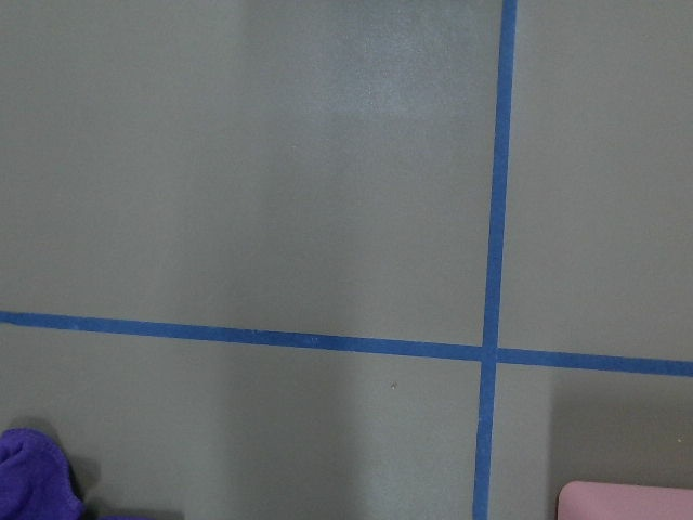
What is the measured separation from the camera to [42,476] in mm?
341

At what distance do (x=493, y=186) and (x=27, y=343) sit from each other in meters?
0.347

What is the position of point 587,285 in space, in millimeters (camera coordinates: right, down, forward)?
(160, 18, 334)

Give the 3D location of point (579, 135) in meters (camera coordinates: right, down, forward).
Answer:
(0.158, -0.083, 0.340)

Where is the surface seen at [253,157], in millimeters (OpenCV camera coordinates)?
(-66, -71, 353)

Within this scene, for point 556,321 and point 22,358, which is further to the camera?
point 22,358

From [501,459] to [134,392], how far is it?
0.255 meters

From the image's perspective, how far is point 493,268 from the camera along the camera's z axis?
0.339 meters

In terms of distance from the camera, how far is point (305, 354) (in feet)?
1.129

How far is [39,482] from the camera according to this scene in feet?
1.116

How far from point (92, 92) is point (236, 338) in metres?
0.207

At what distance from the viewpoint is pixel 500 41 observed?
347 mm

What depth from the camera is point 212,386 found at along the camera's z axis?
34.7cm

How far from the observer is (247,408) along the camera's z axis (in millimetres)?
345

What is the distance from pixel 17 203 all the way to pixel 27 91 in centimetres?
8.3

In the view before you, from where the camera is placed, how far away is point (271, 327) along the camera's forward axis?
0.347 metres

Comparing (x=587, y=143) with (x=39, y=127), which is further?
(x=39, y=127)

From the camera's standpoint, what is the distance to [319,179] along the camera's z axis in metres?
0.349

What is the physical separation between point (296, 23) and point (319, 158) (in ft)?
0.326

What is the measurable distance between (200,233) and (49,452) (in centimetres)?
18.3
